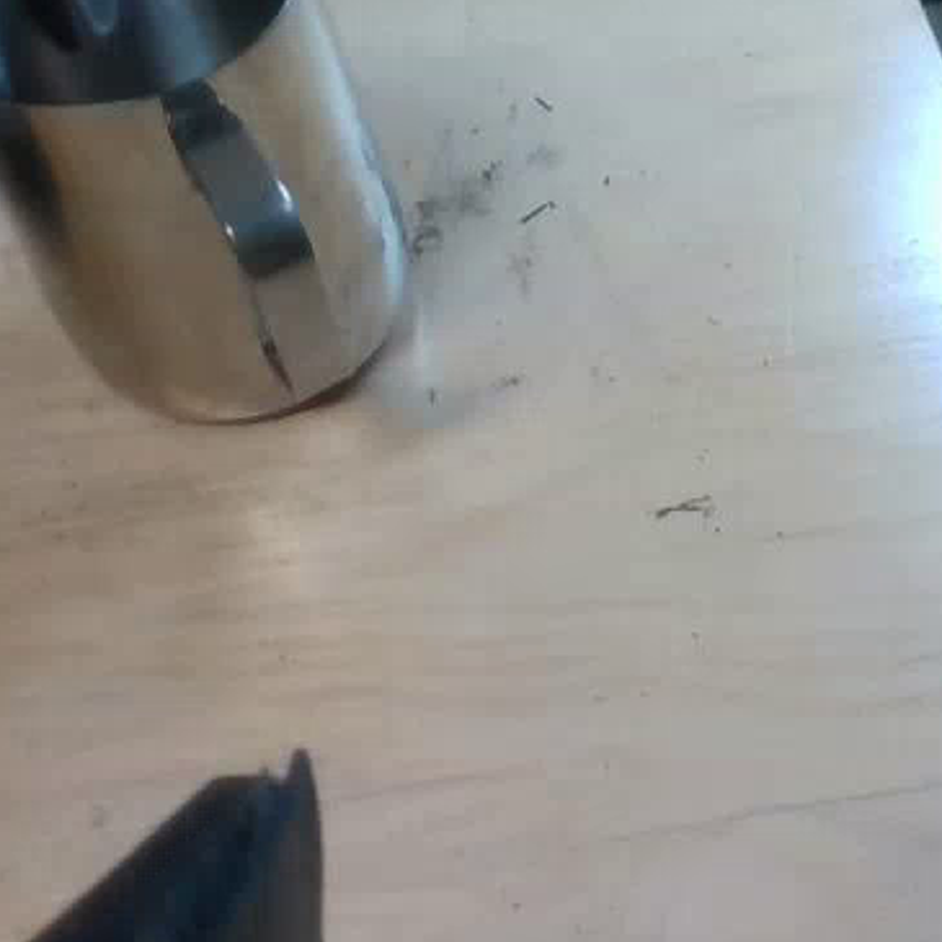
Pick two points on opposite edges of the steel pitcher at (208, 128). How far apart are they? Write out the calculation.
Actual span ≈ 6.9 cm
Endpoints: (6, 199), (347, 80)
Apparent span = √((347 - 6)² + (199 - 80)²) = 361 px
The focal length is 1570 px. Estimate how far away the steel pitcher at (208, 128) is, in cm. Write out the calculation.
Distance from the camera = focal length × actual span / apparent span = 1570 × 6.9 / 361 = 30.0 cm
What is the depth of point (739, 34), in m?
0.407
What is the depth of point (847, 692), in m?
0.304
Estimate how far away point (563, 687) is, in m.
0.308
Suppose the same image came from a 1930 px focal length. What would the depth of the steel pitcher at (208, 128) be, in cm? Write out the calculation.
Distance from the camera = focal length × actual span / apparent span = 1930 × 6.9 / 361 = 36.9 cm
